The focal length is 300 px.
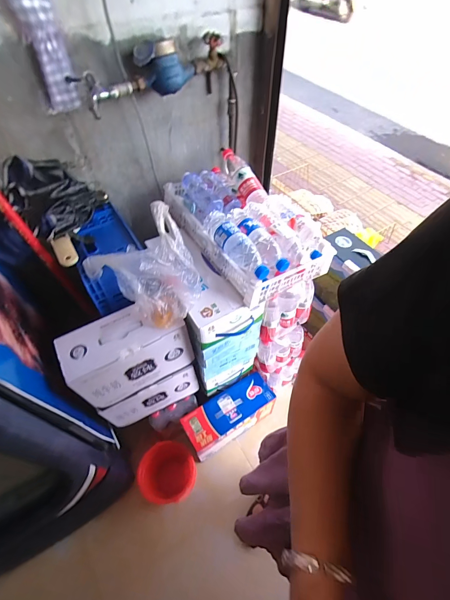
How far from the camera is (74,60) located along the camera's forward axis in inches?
27.93

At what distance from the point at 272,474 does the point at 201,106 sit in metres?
0.956

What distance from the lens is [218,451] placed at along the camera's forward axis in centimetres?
112.4

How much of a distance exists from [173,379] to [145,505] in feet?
1.464

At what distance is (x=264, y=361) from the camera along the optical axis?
1029 mm

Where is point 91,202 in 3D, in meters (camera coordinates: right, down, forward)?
(-0.370, -0.268, 0.873)

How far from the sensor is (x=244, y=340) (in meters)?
0.887

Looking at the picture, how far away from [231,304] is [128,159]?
0.524 m

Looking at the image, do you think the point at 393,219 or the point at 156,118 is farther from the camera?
the point at 393,219

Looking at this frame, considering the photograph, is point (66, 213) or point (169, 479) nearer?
point (66, 213)

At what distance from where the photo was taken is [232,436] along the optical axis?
3.721ft

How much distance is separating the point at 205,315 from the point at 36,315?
49.8cm

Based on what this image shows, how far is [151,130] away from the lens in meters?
0.880

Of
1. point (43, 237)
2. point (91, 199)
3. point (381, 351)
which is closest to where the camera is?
point (381, 351)

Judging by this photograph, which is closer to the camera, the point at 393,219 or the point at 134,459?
the point at 134,459

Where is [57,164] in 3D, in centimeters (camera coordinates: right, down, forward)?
(-42.2, -34.2, 80.2)

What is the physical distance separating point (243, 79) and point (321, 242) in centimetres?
55.9

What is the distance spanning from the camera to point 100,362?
703mm

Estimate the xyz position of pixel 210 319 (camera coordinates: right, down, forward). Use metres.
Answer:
(-0.032, 0.048, 0.716)

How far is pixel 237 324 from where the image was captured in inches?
30.49

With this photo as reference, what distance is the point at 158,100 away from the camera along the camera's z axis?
83.1 cm

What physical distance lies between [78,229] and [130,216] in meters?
0.219

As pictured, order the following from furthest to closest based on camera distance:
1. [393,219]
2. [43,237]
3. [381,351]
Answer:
[393,219], [43,237], [381,351]
